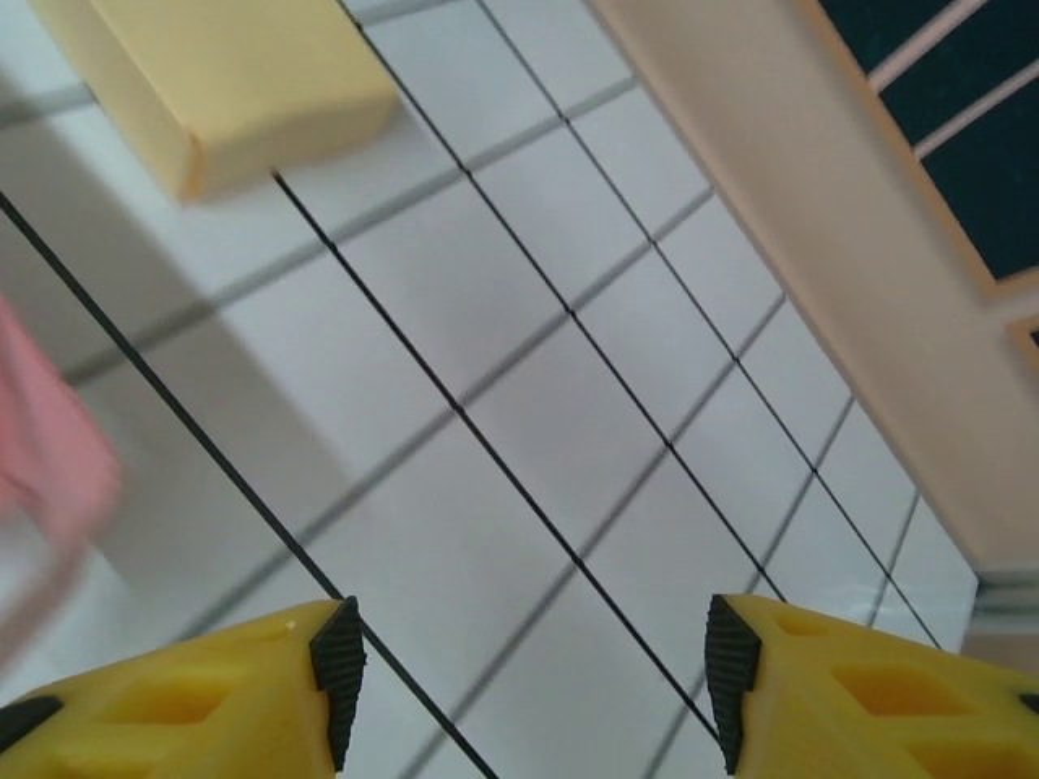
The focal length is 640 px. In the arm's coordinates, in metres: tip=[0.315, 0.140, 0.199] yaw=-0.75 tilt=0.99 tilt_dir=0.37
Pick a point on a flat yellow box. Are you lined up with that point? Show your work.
Flat yellow box: pixel (213, 81)
Going straight down, the gripper lands at: (260, 652)
Offset right in the image ≈ -0.056 m
Offset up in the image ≈ 0.207 m
Image right, in the arm's axes = (cos(yaw), sin(yaw)) = (cos(-0.75), sin(-0.75)) = (0.732, -0.682)
Image up, in the arm's axes = (-sin(yaw), cos(yaw)) = (0.682, 0.732)
Move = offset right · image right + offset up · image up = -0.056 · (0.732, -0.682) + 0.207 · (0.682, 0.732) = (0.100, 0.190) m
New position = tip + move = (0.315, 0.140) + (0.100, 0.190) = (0.415, 0.330) m
Distance to move = √(0.100² + 0.190²) = 0.215 m
Lined up (within 0.02 m)? 0.215 ≥ 0.02, so no
